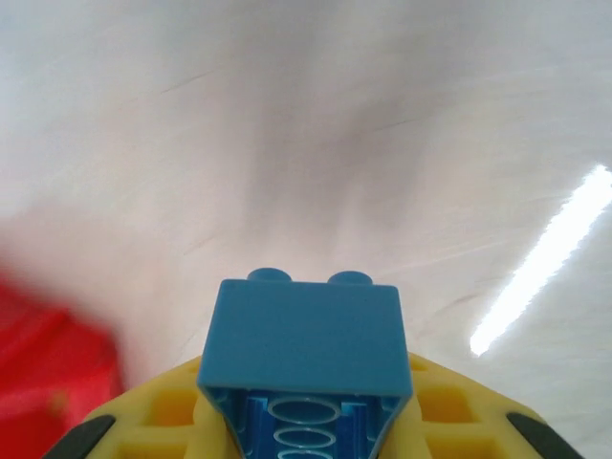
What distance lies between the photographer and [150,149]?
0.162m

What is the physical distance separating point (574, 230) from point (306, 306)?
0.099 metres

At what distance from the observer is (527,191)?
0.377ft

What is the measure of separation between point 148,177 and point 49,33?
67mm

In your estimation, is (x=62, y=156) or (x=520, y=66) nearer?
(x=520, y=66)

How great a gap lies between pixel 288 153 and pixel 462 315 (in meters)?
0.091

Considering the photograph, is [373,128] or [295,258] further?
[295,258]

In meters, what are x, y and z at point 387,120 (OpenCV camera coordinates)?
(0.027, -0.035, 0.120)

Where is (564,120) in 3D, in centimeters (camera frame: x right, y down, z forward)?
(7.2, -3.0, 10.2)

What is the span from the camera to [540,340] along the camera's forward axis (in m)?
0.138

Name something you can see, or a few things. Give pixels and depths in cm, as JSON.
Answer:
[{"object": "small blue lego", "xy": [306, 349], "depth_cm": 5.8}]

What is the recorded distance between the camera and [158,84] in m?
0.144

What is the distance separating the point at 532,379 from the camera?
0.486 ft

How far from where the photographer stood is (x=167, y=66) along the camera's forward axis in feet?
0.454

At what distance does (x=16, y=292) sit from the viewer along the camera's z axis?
26.3 centimetres

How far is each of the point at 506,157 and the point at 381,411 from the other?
0.290 feet

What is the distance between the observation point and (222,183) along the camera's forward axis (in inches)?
6.15

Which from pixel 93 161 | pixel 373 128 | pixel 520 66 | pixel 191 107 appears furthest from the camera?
pixel 93 161
